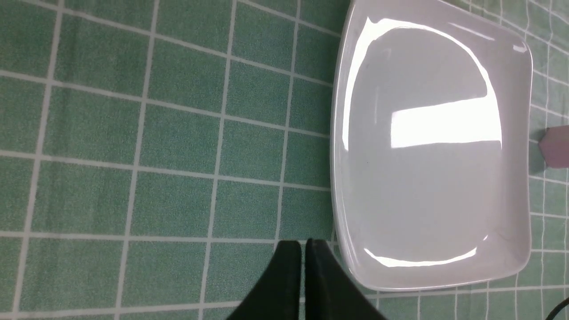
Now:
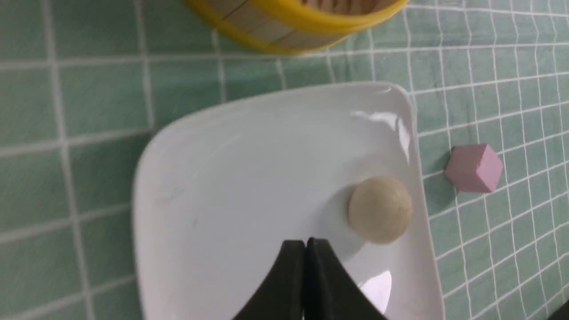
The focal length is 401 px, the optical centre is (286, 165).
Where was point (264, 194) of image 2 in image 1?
[411, 76]
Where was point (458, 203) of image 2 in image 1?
[545, 175]
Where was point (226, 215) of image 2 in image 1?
[384, 76]
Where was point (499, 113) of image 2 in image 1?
out of view
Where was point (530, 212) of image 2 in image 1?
out of view
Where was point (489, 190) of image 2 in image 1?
out of view
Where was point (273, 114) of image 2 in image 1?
[432, 17]
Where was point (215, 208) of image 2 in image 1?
[378, 66]
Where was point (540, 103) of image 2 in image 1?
out of view
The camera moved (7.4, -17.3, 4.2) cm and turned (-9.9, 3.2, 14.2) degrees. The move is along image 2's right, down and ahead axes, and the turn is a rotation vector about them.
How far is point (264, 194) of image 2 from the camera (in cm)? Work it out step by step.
Match in image 1: (411, 76)
Lens distortion: small
With the camera's turn undone = (411, 76) rotated by (9.9, -3.2, -14.2) degrees = (358, -25)
Parallax in y = -25 - 194 = -219 px
Pixels from centre = -25 - 165 = -190 px
Depth = (focal length × move down - pixels from centre × move ahead) / parallax = (401 × (-17.3) - (-190) × 4.2) / (-219) = (-6937.3 - (-798)) / (-219) = -6139.3 / (-219) = 28.0 cm
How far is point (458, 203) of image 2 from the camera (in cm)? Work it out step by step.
Match in image 1: (545, 175)
Lens distortion: small
With the camera's turn undone = (545, 175) rotated by (9.9, -3.2, -14.2) degrees = (506, 46)
Parallax in y = 46 - 203 = -157 px
Pixels from centre = 46 - 165 = -119 px
Depth = (focal length × move down - pixels from centre × move ahead) / parallax = (401 × (-17.3) - (-119) × 4.2) / (-157) = (-6937.3 - (-499.8)) / (-157) = -6437.5 / (-157) = 41.0 cm
